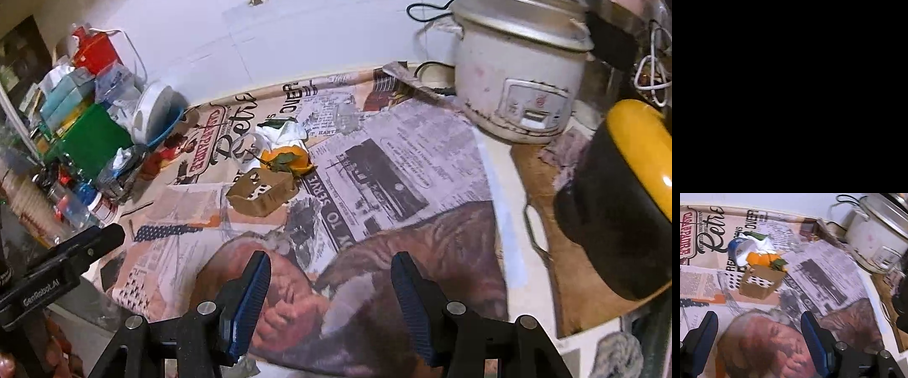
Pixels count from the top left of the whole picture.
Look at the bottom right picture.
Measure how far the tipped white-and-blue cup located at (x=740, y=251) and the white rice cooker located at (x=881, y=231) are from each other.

About 42.5 cm.

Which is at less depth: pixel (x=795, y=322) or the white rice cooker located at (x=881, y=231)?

Pixel (x=795, y=322).

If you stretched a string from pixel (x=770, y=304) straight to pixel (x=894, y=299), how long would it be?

About 41.0 cm.

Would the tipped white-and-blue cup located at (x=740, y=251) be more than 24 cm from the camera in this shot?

Yes.

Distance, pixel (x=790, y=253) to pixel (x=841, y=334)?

About 27.0 cm.

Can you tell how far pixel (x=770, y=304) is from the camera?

About 34.3 cm.

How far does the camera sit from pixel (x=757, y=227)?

About 51.0 cm.

